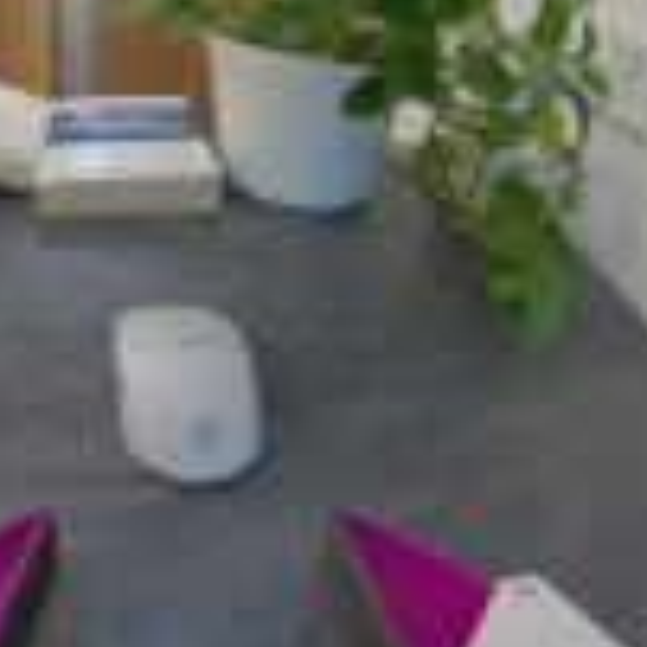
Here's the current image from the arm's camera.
(1) Looking at this photo, what's the depth of the spot at (35, 48)?
Options: 0.622 meters | 1.020 meters
Solution: 1.020 meters
(2) How far off is the spot at (60, 458) from whoever took this picture?
Options: 0.399 meters | 0.221 meters
Solution: 0.221 meters
(3) Which one is closer up, the spot at (80, 547) or the spot at (605, 368)?
Options: the spot at (80, 547) | the spot at (605, 368)
Solution: the spot at (80, 547)
(4) Between the spot at (451, 9) and the spot at (195, 387), which is nearer the lens?
Options: the spot at (195, 387) | the spot at (451, 9)
Solution: the spot at (195, 387)
(5) Give the 3D distance separating the spot at (80, 547) and the spot at (35, 48).
Options: 5.251 meters | 1.211 meters | 0.581 meters | 2.522 meters
Solution: 1.211 meters
(6) From where this photo was taken, how far away is the spot at (265, 586)?
Options: 0.437 meters | 2.099 meters | 0.200 meters | 0.958 meters
Solution: 0.200 meters
(7) What distance is there between the spot at (451, 9) and the spot at (265, 586)?
Options: 0.343 meters | 0.526 meters | 0.224 meters
Solution: 0.343 meters
